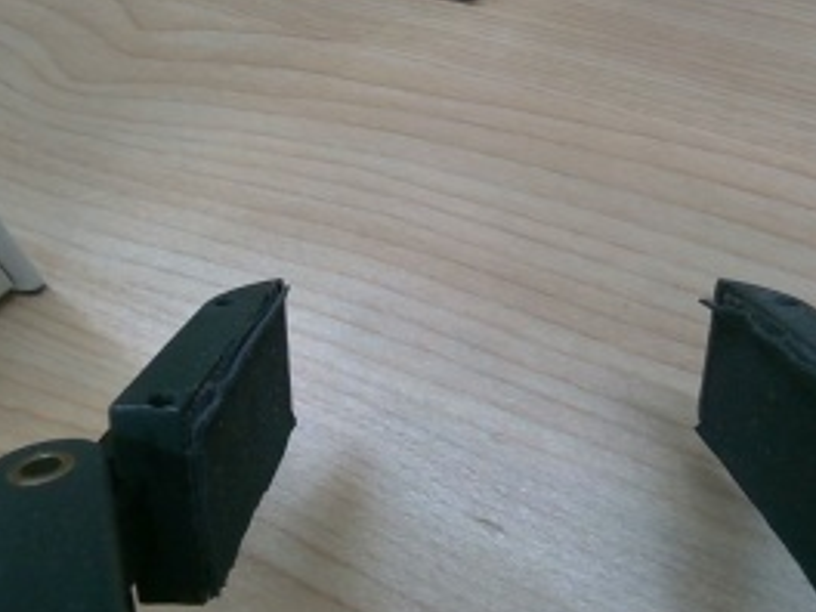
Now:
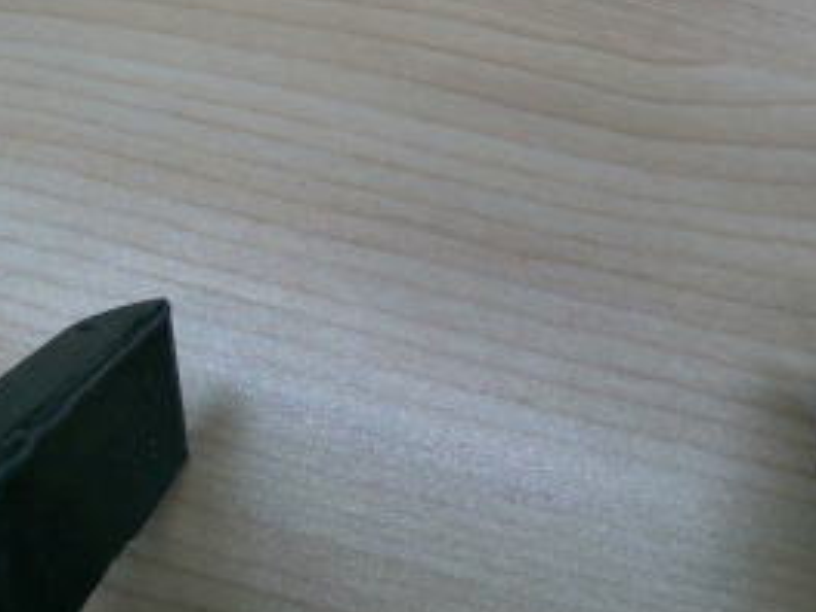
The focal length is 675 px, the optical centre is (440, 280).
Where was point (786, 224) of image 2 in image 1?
out of view
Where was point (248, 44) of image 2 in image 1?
[562, 170]
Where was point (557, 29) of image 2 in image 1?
out of view
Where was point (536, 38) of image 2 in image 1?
out of view
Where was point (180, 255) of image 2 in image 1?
[512, 357]
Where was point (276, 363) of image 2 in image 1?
[607, 471]
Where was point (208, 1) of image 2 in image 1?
[523, 128]
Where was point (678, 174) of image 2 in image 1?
out of view
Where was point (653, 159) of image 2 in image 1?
out of view
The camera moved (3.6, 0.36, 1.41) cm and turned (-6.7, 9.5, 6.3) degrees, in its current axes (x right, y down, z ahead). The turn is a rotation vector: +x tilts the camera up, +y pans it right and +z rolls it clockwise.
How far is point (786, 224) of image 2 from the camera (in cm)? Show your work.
In image 1: out of view, so can't triangulate
Depth by eye ≈ 11.2 cm
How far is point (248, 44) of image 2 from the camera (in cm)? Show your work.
In image 1: (562, 170)
Lens distortion: small
Corrected for the turn = (562, 170) rotated by (6.7, -9.5, -6.3) degrees = (433, 82)
Parallax in x = 433 − 248 = 185 px
Pixels from centre = 433 − 440 = -7 px
Depth = (focal length × move right − pixels from centre × move ahead) ÷ parallax = (675 × 3.6 − (-7) × 1.41) ÷ 185 = (2430 − (-9.87)) ÷ 185 = 2439.87 ÷ 185 = 13.2 cm
